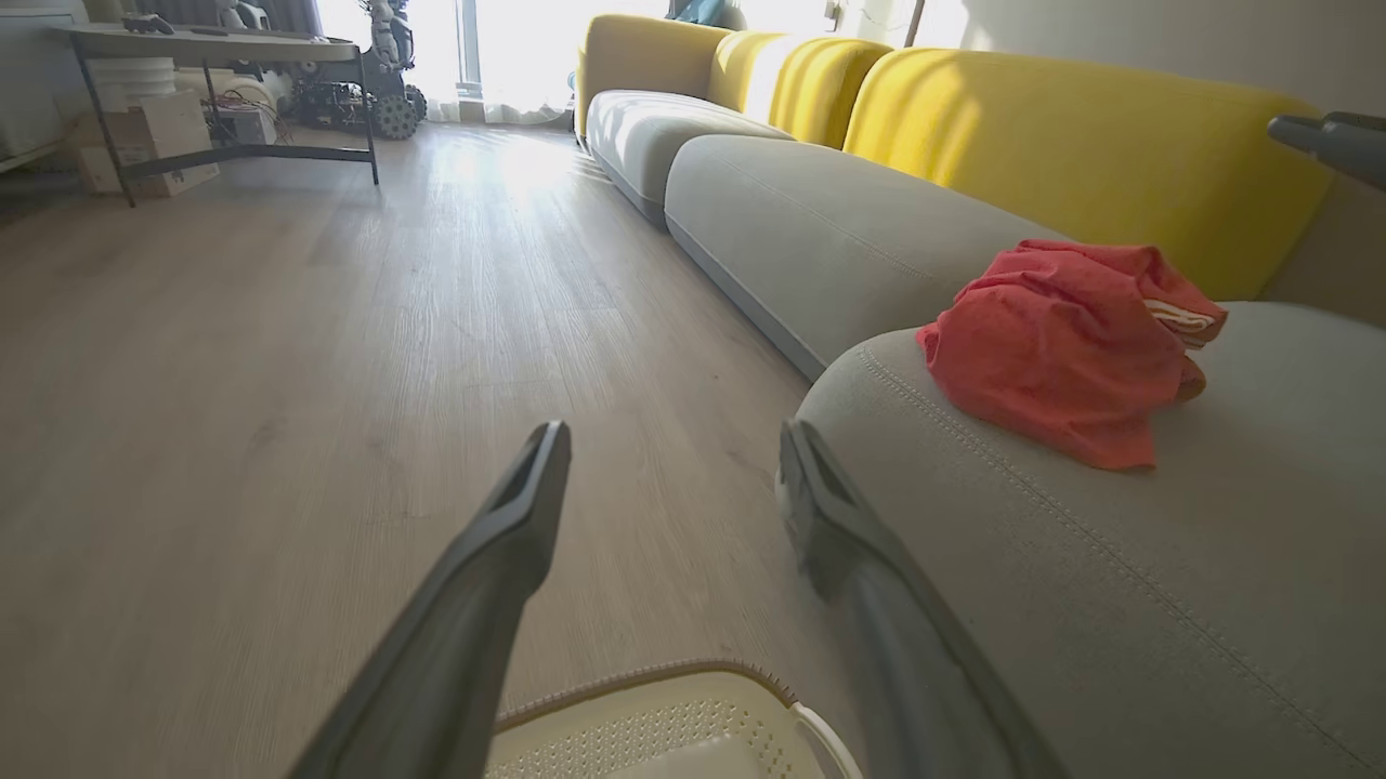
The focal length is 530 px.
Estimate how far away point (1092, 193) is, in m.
1.058
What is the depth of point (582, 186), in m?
2.328
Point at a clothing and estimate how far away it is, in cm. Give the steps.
Pixel: (1061, 345)
Edge pixels: (962, 289), (1201, 390)
Span in the image = √((1201 − 962)² + (390 − 289)²) = 259 px
Physical span ≈ 21.9 cm
Distance = focal length × physical span ÷ span in the image = 530 × 21.9 ÷ 259 = 44.8 cm
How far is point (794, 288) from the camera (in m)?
1.069
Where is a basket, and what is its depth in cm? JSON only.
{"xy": [650, 724], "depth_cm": 42.6}
